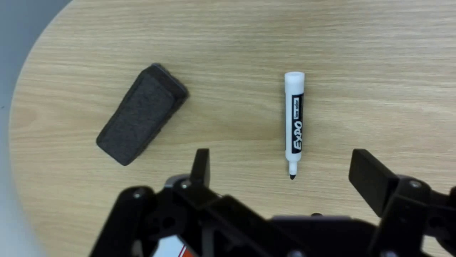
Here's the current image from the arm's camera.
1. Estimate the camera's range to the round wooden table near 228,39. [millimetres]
256 millimetres
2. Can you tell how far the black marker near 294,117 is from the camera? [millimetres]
252 millimetres
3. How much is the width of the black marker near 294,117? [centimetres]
1.7 centimetres
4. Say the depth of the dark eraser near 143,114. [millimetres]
281 millimetres
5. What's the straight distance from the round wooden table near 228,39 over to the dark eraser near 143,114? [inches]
4.7 inches
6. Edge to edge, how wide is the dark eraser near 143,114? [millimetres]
52 millimetres
